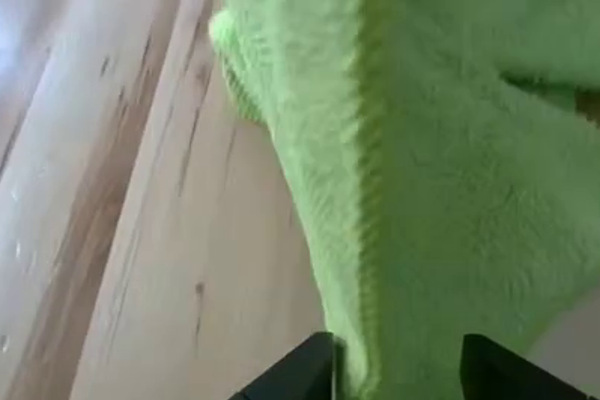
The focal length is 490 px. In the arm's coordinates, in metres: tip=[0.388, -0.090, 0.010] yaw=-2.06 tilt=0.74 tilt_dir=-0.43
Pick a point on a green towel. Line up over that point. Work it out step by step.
Green towel: pixel (472, 196)
Going straight down, the gripper lands at: (406, 364)
Offset right in the image ≈ 0.019 m
Offset up in the image ≈ 0.044 m
Image right, in the arm's axes = (cos(yaw), sin(yaw)) = (cos(-2.06), sin(-2.06)) = (-0.470, -0.883)
Image up, in the arm's axes = (-sin(yaw), cos(yaw)) = (0.883, -0.470)
Move = offset right · image right + offset up · image up = 0.019 · (-0.470, -0.883) + 0.044 · (0.883, -0.470) = (0.030, -0.037) m
New position = tip + move = (0.388, -0.090) + (0.030, -0.037) = (0.418, -0.127) m
Distance to move = √(0.030² + (-0.037)²) = 0.048 m
Lined up already (within 0.02 m)? 0.048 ≥ 0.02, so no
